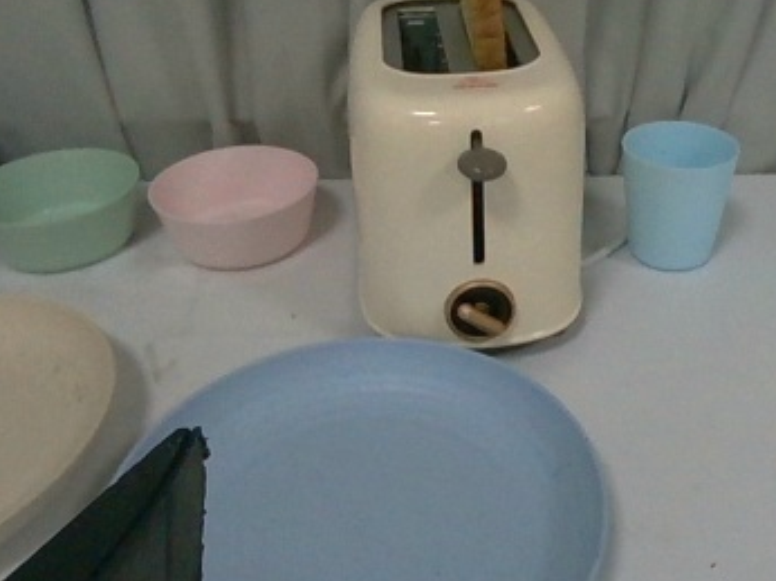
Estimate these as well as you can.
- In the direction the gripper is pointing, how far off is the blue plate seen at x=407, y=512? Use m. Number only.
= 0.226
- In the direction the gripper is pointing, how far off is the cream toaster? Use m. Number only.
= 0.337
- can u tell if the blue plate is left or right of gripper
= left
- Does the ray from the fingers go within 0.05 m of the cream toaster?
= no
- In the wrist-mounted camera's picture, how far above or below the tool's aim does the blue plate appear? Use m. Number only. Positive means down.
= 0.260
